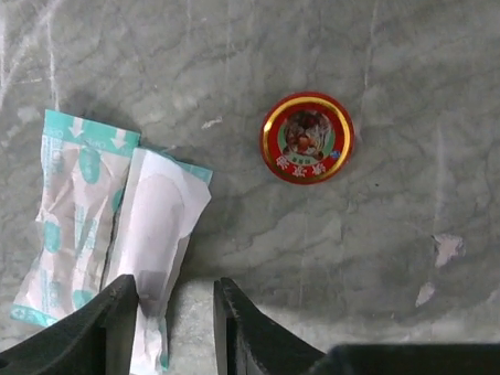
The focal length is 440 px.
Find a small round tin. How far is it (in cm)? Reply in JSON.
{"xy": [307, 138], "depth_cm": 12.1}
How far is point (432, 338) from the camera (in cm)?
13.7
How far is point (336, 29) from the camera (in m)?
0.117
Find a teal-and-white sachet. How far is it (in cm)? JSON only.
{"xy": [86, 154], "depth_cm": 14.4}
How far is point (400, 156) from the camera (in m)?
0.122
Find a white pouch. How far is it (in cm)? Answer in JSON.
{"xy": [167, 195], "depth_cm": 14.1}
